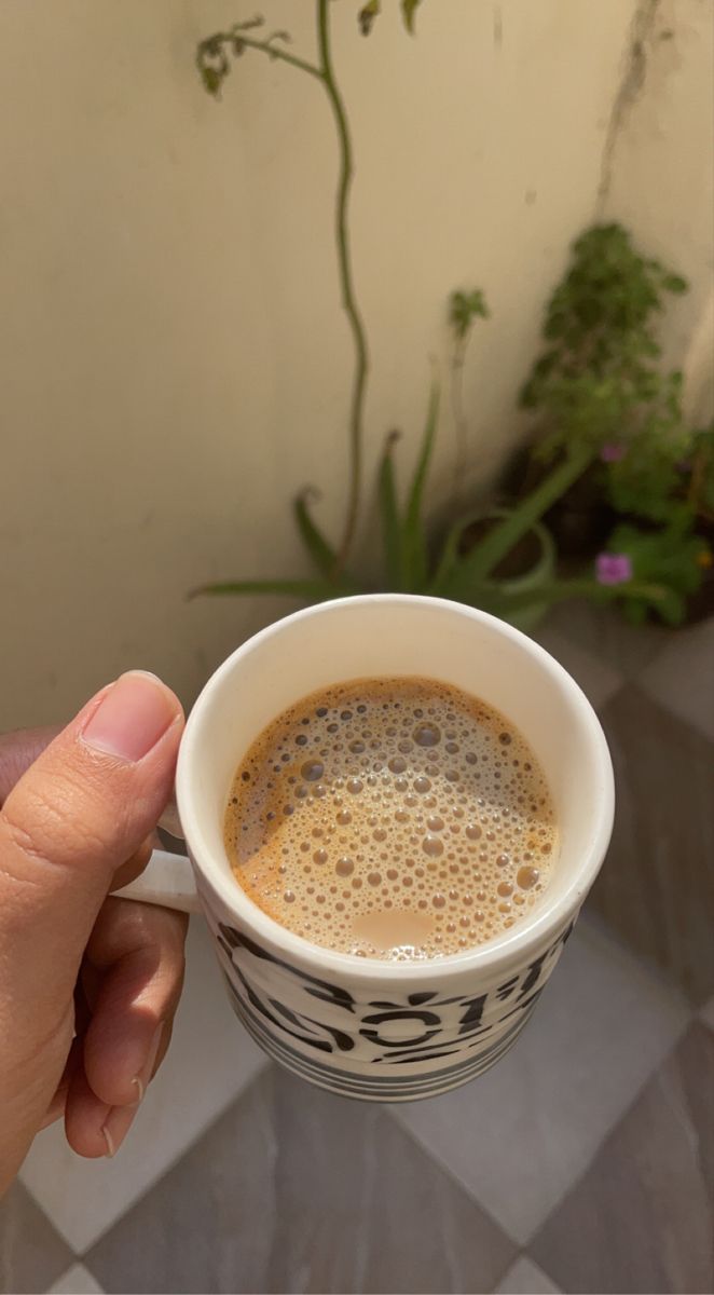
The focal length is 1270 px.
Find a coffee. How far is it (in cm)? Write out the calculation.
Pixel: (392, 818)
Opposite edges: (227, 808), (555, 831)
Apparent span = sqrt((555 - 227)**2 + (831 - 808)**2) = 329 px
Real span ~ 7.1 cm
Depth = focal length * real span / apparent span = 1270 * 7.1 / 329 = 27.4 cm
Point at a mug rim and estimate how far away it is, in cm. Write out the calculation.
Pixel: (385, 966)
Opposite edges: (176, 791), (603, 849)
Apparent span = sqrt((603 - 176)**2 + (849 - 791)**2) = 431 px
Real span ~ 7.8 cm
Depth = focal length * real span / apparent span = 1270 * 7.8 / 431 = 23.0 cm
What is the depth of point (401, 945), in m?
0.259
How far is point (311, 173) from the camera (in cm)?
36.4
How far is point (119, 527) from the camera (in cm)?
40.1
